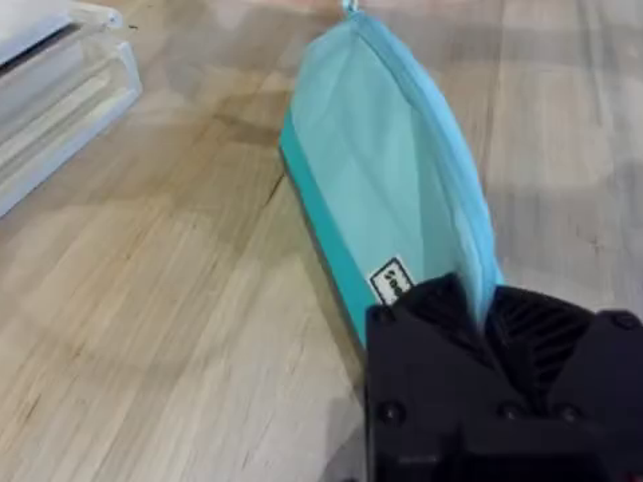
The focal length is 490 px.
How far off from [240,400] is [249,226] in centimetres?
10.3

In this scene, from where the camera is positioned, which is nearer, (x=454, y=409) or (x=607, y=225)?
(x=454, y=409)

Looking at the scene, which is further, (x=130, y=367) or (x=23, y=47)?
(x=23, y=47)

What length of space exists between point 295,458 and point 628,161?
0.31 metres

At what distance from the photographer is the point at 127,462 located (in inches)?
8.38

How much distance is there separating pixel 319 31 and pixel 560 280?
28.2cm

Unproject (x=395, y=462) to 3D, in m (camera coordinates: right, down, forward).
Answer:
(0.015, 0.045, 0.099)

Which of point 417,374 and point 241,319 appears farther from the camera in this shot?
point 241,319

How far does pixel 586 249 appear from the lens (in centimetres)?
29.3

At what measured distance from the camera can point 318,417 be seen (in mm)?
227

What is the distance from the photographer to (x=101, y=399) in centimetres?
22.8

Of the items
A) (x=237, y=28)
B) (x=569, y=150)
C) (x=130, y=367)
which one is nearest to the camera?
(x=130, y=367)

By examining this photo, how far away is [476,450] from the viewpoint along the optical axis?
0.302 feet

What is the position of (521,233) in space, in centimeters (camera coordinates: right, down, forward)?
(12.6, -0.5, 29.8)

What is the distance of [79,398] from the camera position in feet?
0.75

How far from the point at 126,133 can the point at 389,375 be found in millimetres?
274

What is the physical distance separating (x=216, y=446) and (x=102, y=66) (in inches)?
10.17

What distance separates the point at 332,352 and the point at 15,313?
0.516ft

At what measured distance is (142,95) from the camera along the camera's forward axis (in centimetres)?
35.5

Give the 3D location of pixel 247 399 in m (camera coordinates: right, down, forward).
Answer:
(-0.034, 0.074, 0.231)

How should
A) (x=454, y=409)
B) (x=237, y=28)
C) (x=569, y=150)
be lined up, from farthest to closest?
(x=237, y=28), (x=569, y=150), (x=454, y=409)

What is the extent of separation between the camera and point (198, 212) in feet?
0.97

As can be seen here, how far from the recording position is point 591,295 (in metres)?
0.27
